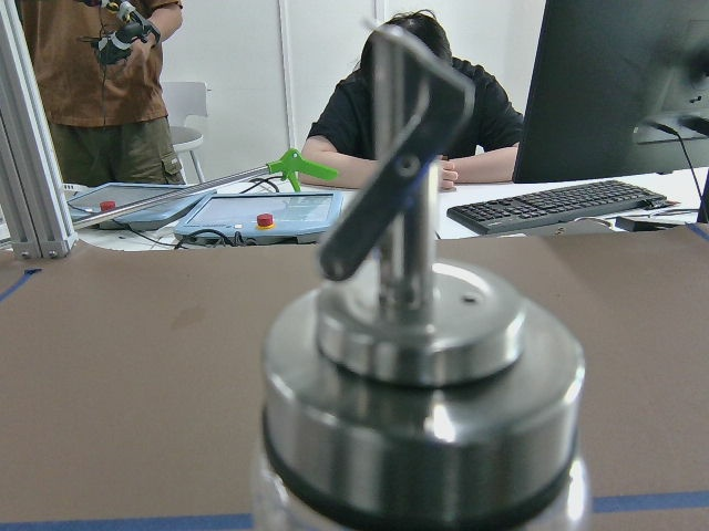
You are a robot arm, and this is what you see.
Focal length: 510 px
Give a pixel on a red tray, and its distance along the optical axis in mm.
Red tray not visible
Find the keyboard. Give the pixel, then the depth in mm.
(566, 205), 1013 millimetres
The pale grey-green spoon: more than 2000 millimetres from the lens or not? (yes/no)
Pale grey-green spoon not visible
